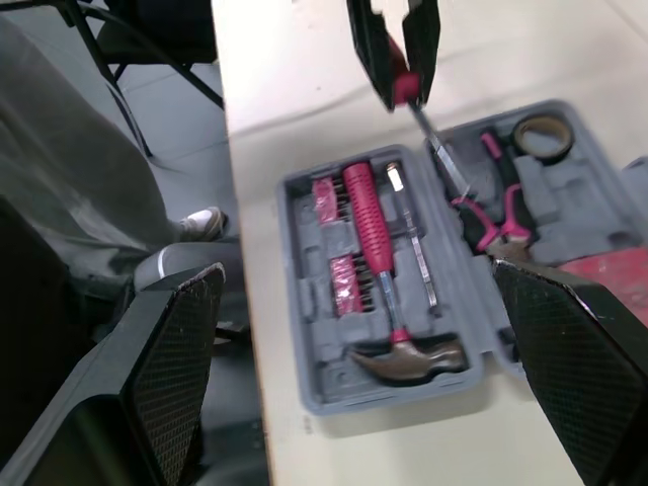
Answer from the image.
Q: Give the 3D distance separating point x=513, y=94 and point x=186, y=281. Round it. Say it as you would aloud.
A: Thirty-six centimetres
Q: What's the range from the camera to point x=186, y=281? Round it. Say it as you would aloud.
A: Eight centimetres
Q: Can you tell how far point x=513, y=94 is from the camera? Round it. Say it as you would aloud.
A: Thirty-five centimetres
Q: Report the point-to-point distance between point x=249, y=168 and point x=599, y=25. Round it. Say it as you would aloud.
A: Thirty-five centimetres
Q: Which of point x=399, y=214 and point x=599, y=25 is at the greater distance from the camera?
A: Point x=599, y=25
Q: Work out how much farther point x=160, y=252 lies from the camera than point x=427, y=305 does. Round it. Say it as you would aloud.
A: Fifteen centimetres
